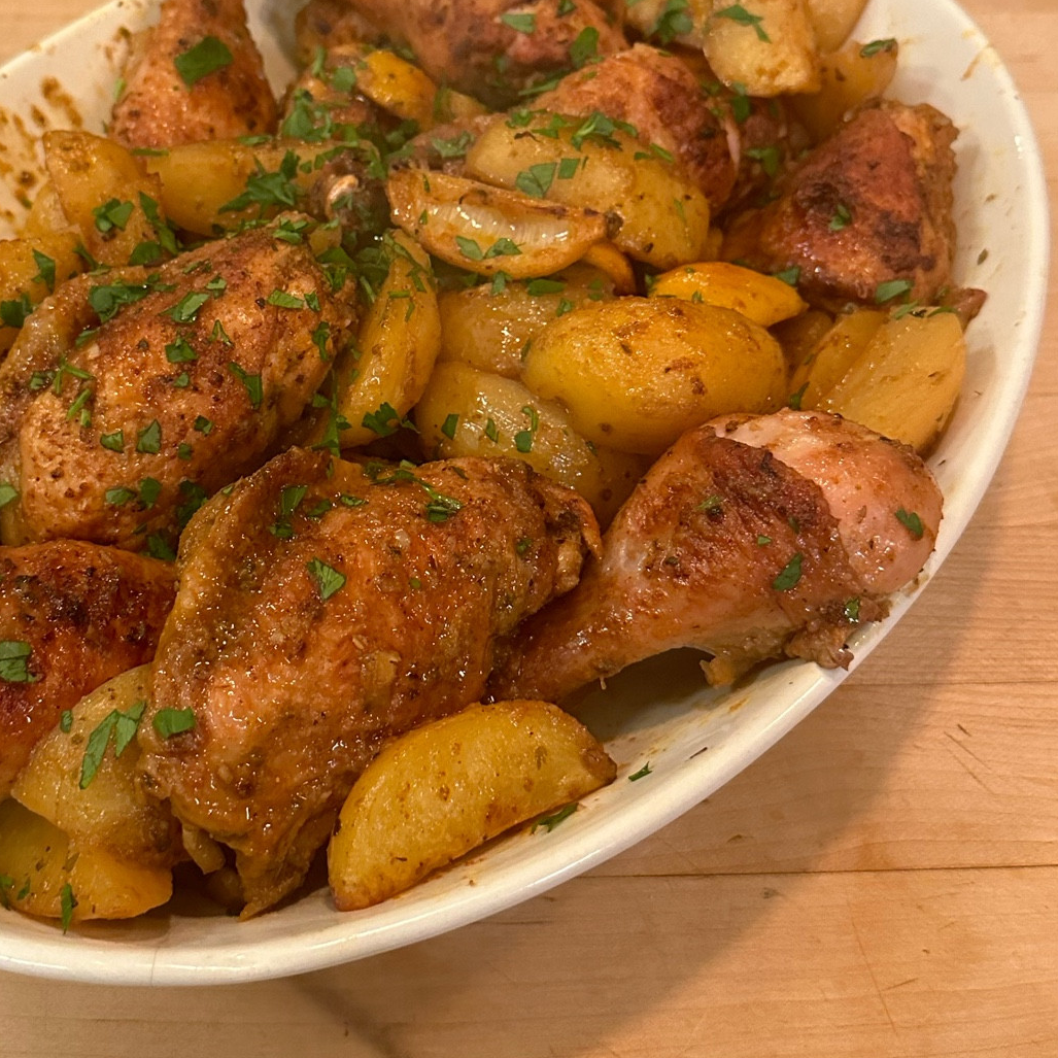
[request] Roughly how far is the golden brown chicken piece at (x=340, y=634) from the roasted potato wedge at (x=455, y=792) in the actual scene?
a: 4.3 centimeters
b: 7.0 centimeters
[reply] a
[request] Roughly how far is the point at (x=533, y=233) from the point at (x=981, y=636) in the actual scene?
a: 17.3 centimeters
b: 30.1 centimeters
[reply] a
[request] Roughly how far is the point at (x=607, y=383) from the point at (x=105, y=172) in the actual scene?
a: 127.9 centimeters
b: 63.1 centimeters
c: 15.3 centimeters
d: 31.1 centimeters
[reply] c
